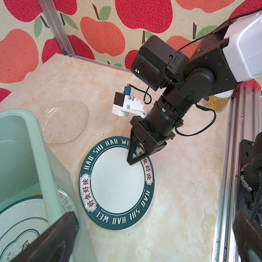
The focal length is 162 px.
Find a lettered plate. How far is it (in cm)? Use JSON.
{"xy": [117, 183], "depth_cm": 38.2}
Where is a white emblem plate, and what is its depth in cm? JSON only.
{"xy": [9, 233], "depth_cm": 30.6}
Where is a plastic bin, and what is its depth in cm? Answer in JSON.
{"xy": [1, 125], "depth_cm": 26.1}
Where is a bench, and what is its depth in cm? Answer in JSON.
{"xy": [182, 211], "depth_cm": 35.7}
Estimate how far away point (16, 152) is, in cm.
30.4
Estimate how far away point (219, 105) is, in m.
0.484
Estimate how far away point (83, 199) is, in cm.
36.3
